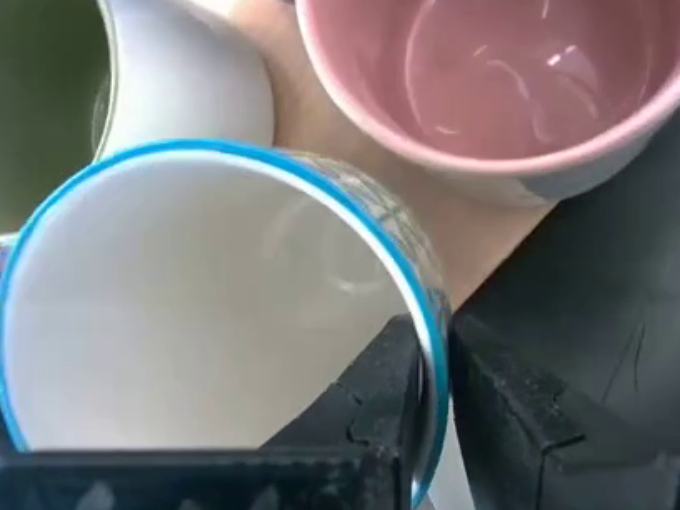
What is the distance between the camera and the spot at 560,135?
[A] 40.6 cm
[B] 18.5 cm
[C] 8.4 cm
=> B
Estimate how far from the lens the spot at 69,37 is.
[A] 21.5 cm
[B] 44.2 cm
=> A
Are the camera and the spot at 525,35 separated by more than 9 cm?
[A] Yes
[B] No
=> A
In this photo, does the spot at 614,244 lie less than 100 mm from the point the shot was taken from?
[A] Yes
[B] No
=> B
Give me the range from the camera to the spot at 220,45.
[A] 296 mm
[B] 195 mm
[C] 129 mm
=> B
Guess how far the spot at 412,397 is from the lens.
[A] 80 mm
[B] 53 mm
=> A
